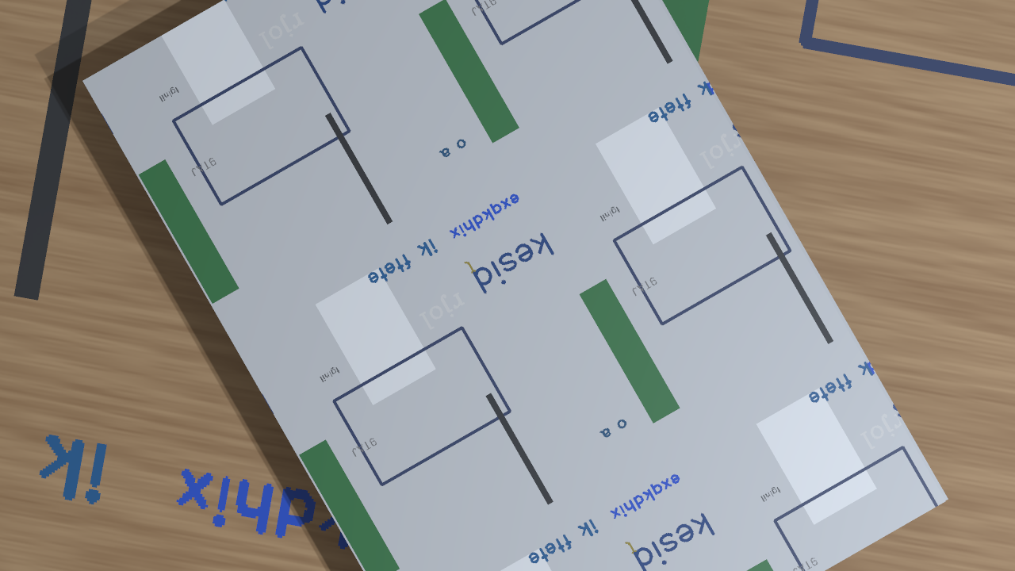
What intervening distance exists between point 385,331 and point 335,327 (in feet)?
0.046

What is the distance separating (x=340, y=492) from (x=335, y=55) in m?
0.121

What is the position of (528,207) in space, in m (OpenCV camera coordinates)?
(0.006, -0.022, 0.608)

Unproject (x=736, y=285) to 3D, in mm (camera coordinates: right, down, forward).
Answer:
(63, 0, 608)

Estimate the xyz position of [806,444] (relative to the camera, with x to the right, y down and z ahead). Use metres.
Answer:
(0.083, 0.044, 0.608)

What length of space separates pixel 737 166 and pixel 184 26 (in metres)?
0.158

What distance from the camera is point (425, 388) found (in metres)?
0.608

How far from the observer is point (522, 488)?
608 millimetres

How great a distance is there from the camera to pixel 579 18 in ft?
1.996

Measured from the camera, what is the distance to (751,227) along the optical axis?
0.608 m

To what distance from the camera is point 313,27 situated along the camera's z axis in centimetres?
60.8

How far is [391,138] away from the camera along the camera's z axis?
608 millimetres

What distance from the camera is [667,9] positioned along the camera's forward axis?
0.609 metres

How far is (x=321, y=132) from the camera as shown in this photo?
608mm

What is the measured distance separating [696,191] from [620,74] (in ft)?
0.127

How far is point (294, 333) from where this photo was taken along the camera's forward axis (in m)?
0.608

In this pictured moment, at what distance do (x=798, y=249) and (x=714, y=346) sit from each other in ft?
0.117

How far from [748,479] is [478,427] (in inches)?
3.00
